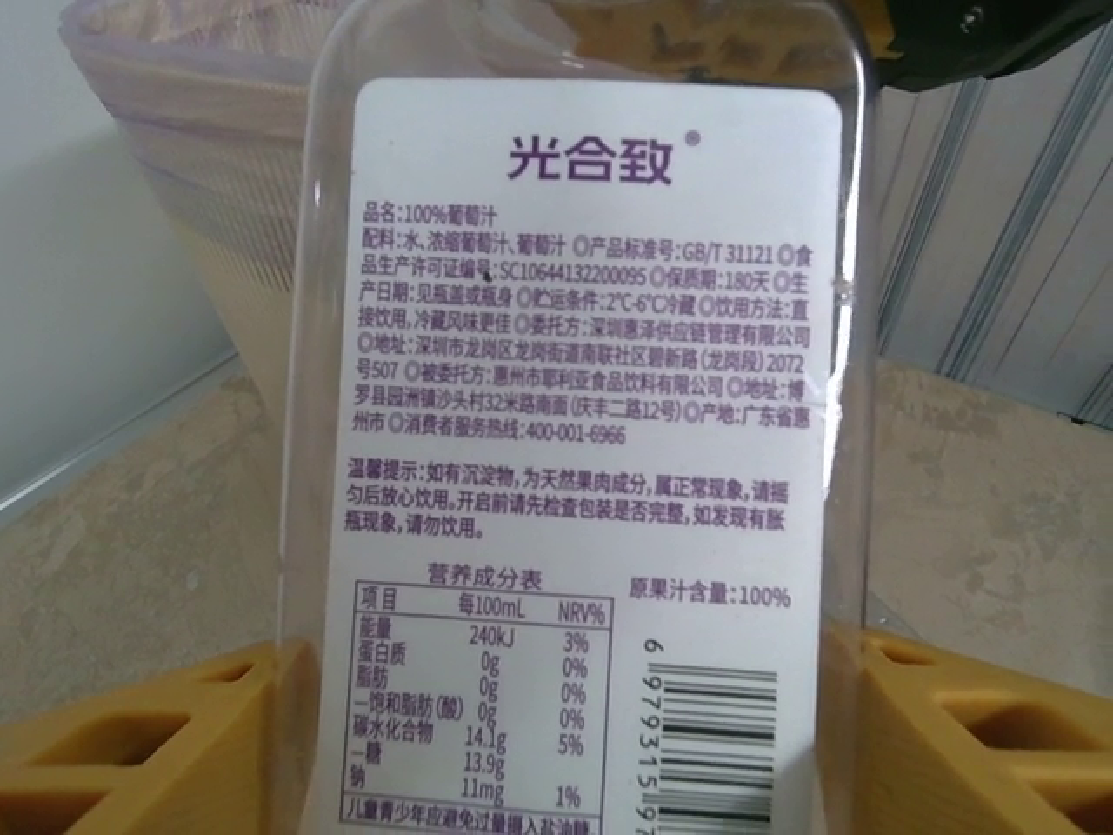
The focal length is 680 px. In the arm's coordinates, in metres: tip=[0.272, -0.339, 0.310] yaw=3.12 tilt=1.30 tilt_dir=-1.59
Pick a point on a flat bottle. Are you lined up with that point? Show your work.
Flat bottle: at (592, 348)
Spot straight below the gripper: (555, 660)
Offset right in the image ≈ 0.005 m
Offset up in the image ≈ 0.019 m
Image right, in the arm's axes = (cos(yaw), sin(yaw)) = (cos(3.12), sin(3.12)) = (-1.000, 0.022)
Image up, in the arm's axes = (-sin(yaw), cos(yaw)) = (-0.022, -1.000)
Move = offset right × image right + offset up × image up = 0.005 × (-1.000, 0.022) + 0.019 × (-0.022, -1.000) = (-0.005, -0.019) m
New position = tip + move = (0.272, -0.339) + (-0.005, -0.019) = (0.267, -0.358) m
Distance to move = √((-0.005)² + (-0.019)²) = 0.01965 m
Lined up (within 0.02 m)? 0.01965 < 0.02, so yes
